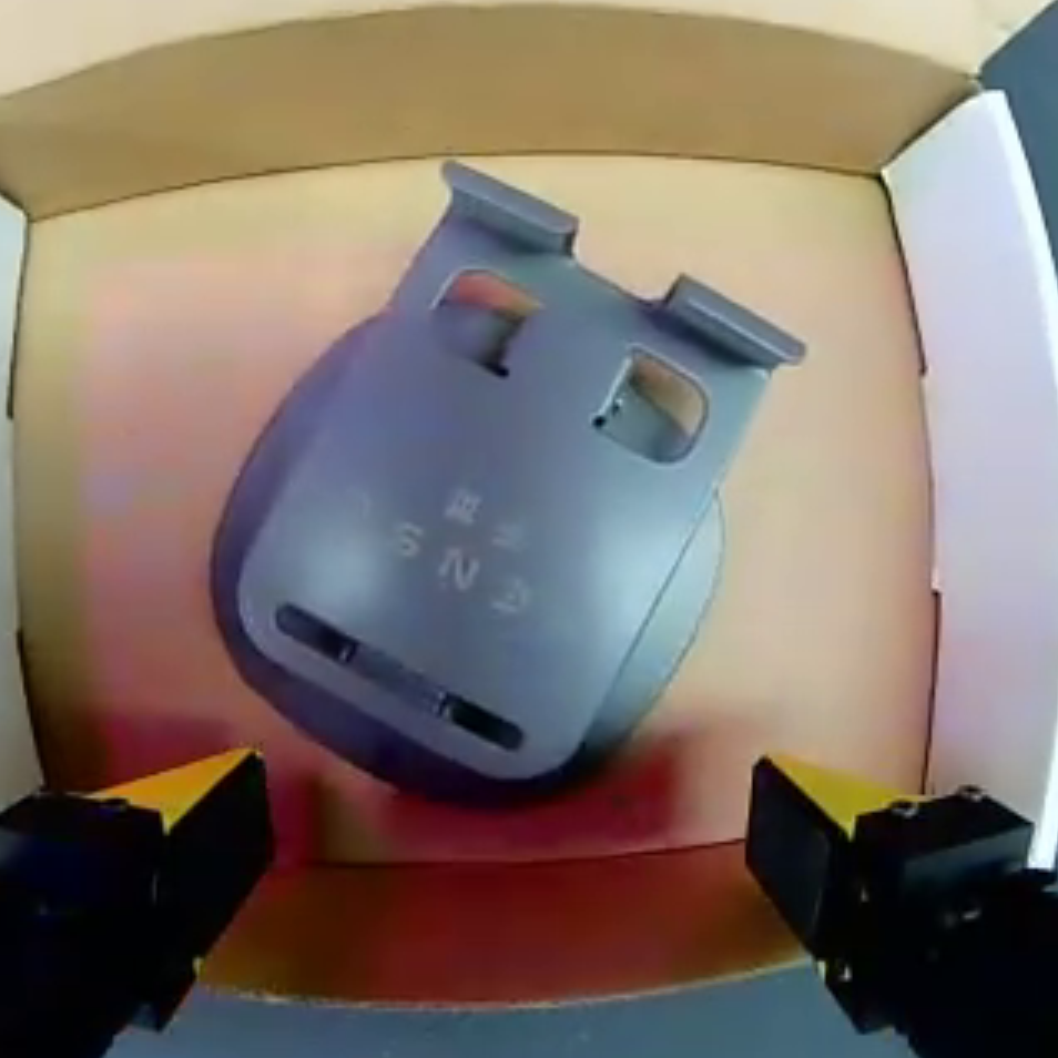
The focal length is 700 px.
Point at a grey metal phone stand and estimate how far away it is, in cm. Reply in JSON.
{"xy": [477, 547], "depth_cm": 10.0}
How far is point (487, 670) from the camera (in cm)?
10.0
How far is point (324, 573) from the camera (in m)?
0.100
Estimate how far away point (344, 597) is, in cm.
10.0
